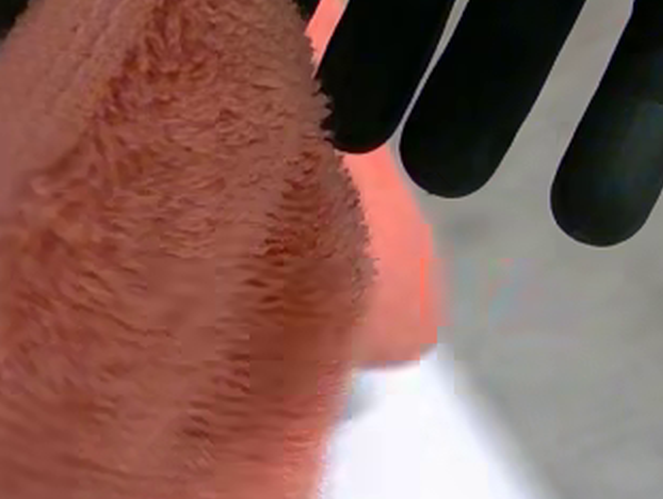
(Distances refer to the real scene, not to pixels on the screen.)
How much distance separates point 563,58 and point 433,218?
0.477 feet

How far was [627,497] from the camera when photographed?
1.889ft

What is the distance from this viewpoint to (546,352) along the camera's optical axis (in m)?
0.591

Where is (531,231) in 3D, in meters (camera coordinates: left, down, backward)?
(-0.141, -0.013, -0.589)

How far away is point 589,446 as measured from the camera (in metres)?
0.584

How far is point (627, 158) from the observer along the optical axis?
11.7cm

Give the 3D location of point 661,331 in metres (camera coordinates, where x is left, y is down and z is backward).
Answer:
(-0.220, 0.054, -0.557)

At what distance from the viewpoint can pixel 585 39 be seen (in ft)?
1.848

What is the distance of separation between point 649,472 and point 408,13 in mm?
518

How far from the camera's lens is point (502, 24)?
0.125 meters

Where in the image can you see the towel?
(120, 355)

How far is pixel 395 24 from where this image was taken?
12.9 cm

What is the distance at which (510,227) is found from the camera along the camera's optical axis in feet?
1.952
